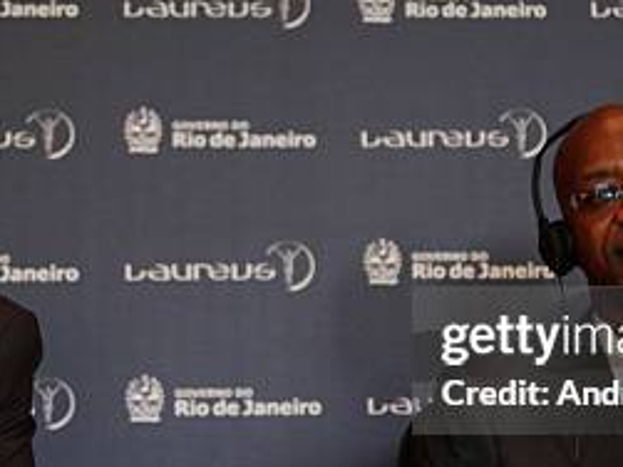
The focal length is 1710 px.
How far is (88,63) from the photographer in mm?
4253

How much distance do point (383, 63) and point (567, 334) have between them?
1.92m

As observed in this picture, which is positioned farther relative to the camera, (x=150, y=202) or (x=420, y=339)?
(x=150, y=202)

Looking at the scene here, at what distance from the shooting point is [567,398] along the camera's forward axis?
8.90 feet

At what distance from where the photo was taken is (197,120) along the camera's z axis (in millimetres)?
4278

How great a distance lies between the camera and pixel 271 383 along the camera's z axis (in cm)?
421

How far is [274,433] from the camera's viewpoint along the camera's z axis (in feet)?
13.8

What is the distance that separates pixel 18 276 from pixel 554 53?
4.81ft

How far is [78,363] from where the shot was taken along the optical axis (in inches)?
164

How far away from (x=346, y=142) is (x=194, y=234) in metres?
0.44

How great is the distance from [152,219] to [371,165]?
563 mm

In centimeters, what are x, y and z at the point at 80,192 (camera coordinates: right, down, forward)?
(-57, -10, 422)

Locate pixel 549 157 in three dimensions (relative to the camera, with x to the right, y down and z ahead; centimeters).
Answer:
(61, -19, 436)

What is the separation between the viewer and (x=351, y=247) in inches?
167

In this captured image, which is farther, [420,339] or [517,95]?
[517,95]

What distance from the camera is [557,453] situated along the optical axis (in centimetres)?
307

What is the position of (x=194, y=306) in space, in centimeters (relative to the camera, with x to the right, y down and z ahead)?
(-29, 18, 421)

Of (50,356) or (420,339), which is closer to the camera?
(420,339)

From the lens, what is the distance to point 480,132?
4310 mm

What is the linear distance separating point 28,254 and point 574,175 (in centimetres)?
145

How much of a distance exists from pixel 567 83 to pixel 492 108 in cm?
20
